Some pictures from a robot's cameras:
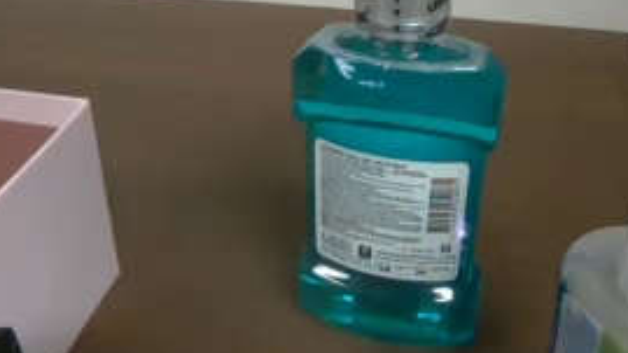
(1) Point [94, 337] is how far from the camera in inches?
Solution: Roughly 13.3 inches.
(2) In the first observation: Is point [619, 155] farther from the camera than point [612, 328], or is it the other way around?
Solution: Point [619, 155].
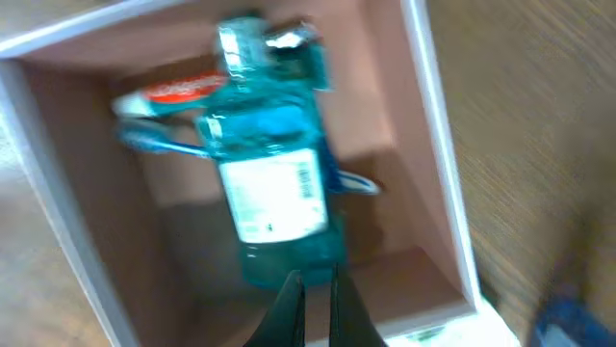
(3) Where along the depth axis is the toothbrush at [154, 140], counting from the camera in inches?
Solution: Roughly 8.4 inches.
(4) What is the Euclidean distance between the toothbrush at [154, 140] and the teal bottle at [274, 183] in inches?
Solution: Roughly 3.6 inches.
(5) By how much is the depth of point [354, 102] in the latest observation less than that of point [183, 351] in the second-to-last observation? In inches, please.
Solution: 4.1 inches.
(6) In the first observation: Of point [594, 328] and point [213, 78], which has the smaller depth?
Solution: Point [594, 328].
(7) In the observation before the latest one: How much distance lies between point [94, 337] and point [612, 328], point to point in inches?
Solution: Roughly 8.7 inches.
